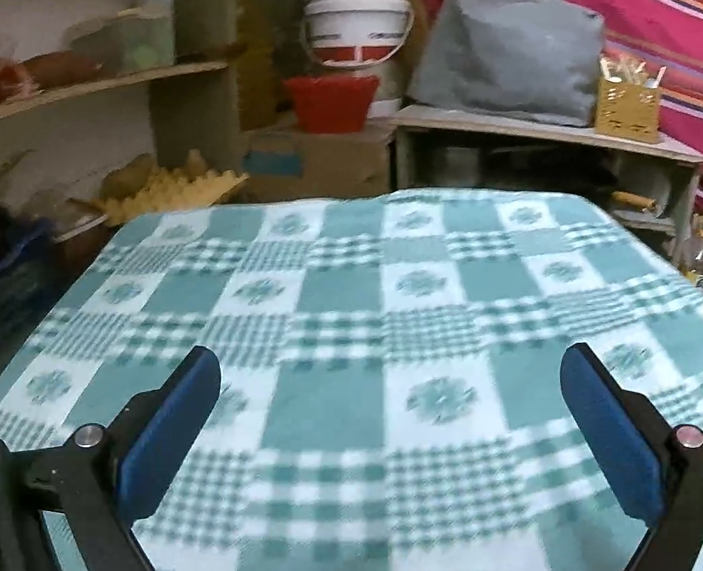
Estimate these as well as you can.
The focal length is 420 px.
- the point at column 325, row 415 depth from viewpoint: 27.0 cm
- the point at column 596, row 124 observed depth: 76.8 cm
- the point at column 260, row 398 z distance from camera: 28.5 cm
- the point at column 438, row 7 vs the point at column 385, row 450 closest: The point at column 385, row 450
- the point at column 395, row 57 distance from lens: 100.2 cm
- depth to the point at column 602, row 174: 90.8 cm
